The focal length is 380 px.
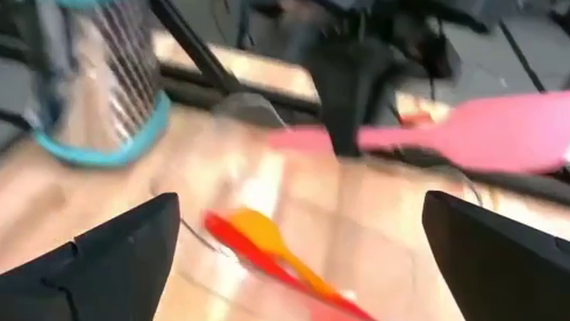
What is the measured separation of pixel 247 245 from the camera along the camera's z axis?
37.6 cm

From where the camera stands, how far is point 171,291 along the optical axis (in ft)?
1.097

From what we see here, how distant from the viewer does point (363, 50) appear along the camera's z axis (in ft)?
0.749

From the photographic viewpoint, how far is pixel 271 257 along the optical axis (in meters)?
0.369

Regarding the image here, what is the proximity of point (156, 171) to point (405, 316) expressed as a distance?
0.299 m

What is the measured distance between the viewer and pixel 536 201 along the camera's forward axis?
0.502 metres

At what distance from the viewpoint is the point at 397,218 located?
44.2cm

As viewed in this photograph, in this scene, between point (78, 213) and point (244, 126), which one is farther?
point (244, 126)

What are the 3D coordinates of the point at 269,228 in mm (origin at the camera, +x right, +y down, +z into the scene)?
(-16, 69, 388)

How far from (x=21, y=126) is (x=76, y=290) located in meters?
0.482

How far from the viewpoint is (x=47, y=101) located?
375 millimetres

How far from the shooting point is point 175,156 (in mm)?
450

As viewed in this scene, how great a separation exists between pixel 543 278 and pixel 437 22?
0.661 feet

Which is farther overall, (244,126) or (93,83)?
(244,126)

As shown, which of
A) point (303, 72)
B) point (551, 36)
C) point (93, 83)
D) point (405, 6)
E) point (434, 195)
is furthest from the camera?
point (551, 36)

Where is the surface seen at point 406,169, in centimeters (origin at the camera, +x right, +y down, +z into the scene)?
(16.1, 1.1, 50.7)

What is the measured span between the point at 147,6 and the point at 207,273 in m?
0.282

